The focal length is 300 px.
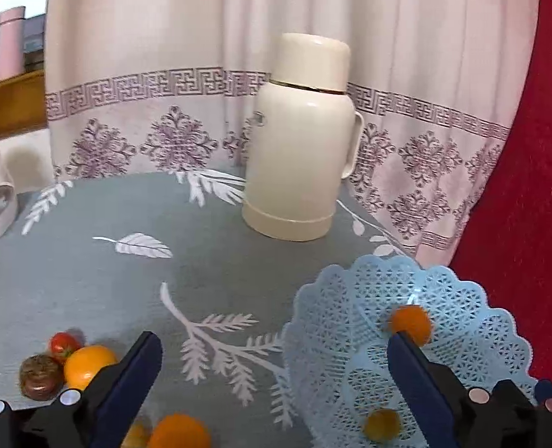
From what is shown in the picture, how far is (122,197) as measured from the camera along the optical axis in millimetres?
406

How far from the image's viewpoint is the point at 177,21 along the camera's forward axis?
1.324ft

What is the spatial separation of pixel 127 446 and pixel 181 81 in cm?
51.6

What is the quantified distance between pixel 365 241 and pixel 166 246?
0.246m

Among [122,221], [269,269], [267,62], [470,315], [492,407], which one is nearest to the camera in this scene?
[492,407]

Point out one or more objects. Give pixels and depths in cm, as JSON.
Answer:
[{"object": "smaller yellow fruit", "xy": [381, 424], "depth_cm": 15.7}, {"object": "yellow-orange fruit", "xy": [88, 365], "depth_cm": 16.0}, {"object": "tabletop", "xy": [90, 285], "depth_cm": 25.6}, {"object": "cream flask", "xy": [300, 139], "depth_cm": 31.6}]

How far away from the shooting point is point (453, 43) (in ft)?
1.737

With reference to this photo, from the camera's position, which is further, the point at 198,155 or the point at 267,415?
the point at 198,155

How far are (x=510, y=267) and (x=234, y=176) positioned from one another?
0.915m

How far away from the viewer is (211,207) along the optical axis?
16.47 inches

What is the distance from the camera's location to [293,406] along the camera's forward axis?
18.7 centimetres

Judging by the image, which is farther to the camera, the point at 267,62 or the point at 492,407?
the point at 267,62

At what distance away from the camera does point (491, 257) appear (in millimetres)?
844

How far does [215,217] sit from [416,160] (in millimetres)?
550

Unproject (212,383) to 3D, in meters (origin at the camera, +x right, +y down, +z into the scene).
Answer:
(-0.047, 0.117, 0.196)

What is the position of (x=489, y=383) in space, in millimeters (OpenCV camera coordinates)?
(188, 132, 182)

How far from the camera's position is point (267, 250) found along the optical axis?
13.62 inches

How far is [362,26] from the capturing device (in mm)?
478
